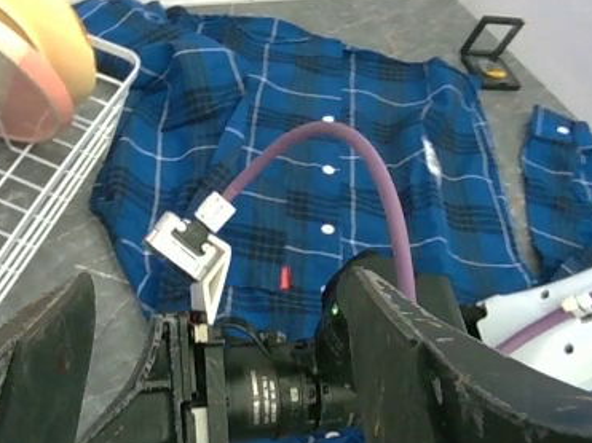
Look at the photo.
1. Depth of point (583, 164) from the viewer in m? Roughly is fine.
About 0.86 m
2. distance camera point (584, 365)
Measure in m. Roughly is fine.
About 0.35 m
3. Point (425, 153) and point (517, 211): distance in m? Roughly is fine.
About 0.14 m
4. Point (308, 311) and point (248, 405): which of them is farther from the lens?
Point (308, 311)
5. Out of point (517, 211) and point (386, 415), which one is the farther away?
Point (517, 211)
6. How far into the scene is point (425, 153), counting from the camera in m? Roughly is fine.
About 0.73 m
7. Estimate, in the real 3D scene, the distance from point (248, 405) to point (386, 415). Measure in m. Roughly is fine.
About 0.24 m
